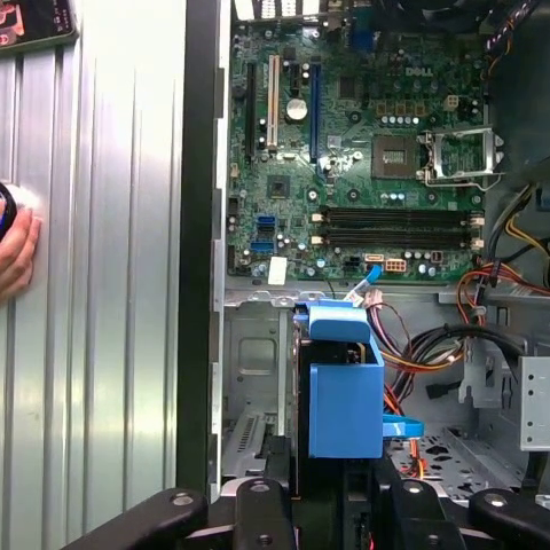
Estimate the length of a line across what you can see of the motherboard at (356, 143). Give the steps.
Real size ≈ 23.3 cm
Opposite edges: (353, 279), (359, 32)
Apparent size = √((359 − 353)² + (279 − 32)²) = 247 px
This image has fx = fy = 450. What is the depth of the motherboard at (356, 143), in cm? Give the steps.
Distance = focal length × real size ÷ apparent size = 450 × 23.3 ÷ 247 = 42.4 cm
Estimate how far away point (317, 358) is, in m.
0.122
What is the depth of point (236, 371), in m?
0.442
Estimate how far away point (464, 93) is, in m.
0.430
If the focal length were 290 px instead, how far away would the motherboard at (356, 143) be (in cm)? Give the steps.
Distance = focal length × real size ÷ apparent size = 290 × 23.3 ÷ 247 = 27.4 cm
